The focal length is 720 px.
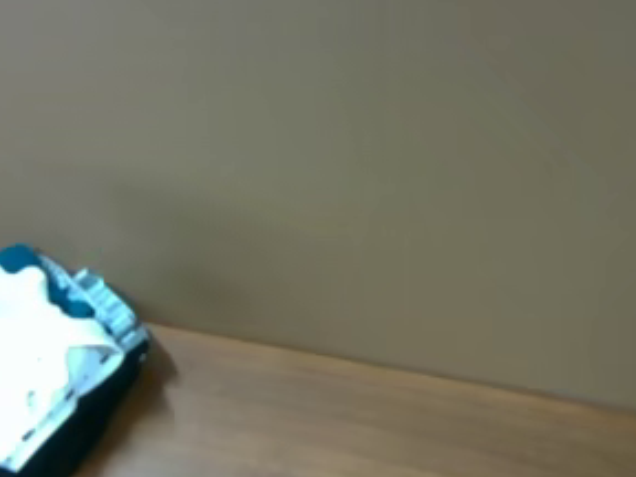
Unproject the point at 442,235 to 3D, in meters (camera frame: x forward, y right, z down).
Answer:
(0.714, 0.127, -0.003)

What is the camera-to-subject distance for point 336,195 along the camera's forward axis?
0.74 m

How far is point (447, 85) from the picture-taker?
24.54 inches

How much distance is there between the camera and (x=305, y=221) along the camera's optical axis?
0.78 meters

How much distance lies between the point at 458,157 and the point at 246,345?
1.293 feet

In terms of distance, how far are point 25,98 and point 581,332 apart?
63.8 centimetres

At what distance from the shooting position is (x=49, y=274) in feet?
2.93

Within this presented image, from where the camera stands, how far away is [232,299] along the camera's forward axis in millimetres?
887

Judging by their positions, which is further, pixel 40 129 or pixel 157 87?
pixel 40 129

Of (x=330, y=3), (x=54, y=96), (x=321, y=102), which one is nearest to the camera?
(x=330, y=3)

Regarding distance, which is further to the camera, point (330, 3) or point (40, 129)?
point (40, 129)

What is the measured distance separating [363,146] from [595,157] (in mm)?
218

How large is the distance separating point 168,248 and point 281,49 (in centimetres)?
30.9

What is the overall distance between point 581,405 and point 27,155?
68.7 cm

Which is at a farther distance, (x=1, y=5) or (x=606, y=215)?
(x=1, y=5)

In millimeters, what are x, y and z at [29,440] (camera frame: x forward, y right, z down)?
(721, -267, 192)

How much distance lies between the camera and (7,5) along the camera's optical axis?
76.8 centimetres

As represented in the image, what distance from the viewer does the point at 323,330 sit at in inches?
33.74

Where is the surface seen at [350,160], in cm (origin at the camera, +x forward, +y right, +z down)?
(71.0, 3.4, -7.5)

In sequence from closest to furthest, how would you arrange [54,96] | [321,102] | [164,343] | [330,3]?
[330,3], [321,102], [54,96], [164,343]

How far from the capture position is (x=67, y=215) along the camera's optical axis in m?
0.92

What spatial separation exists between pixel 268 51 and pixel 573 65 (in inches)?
10.75

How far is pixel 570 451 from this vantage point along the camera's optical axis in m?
0.71
